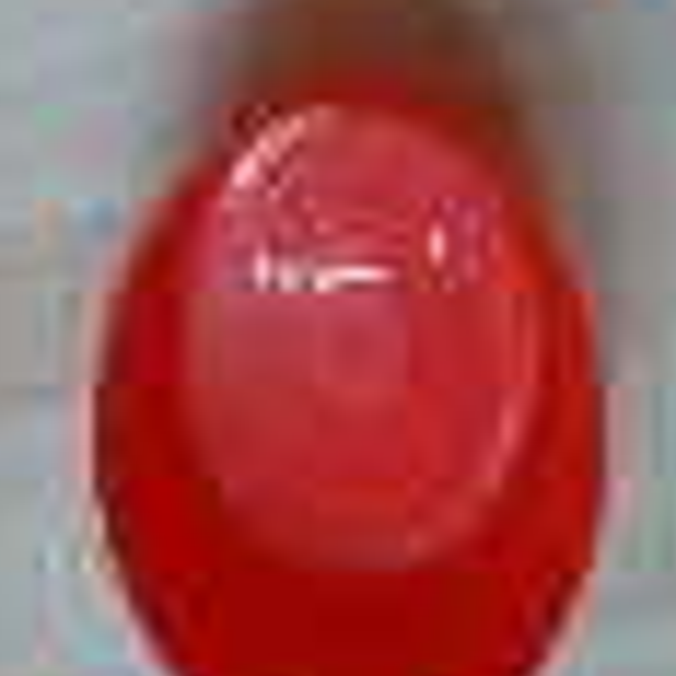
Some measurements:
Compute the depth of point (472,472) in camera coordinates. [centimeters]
I'd say 35.5 cm.
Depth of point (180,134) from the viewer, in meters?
0.340 m from the camera.
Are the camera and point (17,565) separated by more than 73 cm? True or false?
false
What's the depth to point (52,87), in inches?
It's 13.3 in away.
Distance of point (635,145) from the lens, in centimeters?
It's 33.5 cm away.
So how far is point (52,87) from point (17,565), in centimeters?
Close to 9.8 cm.
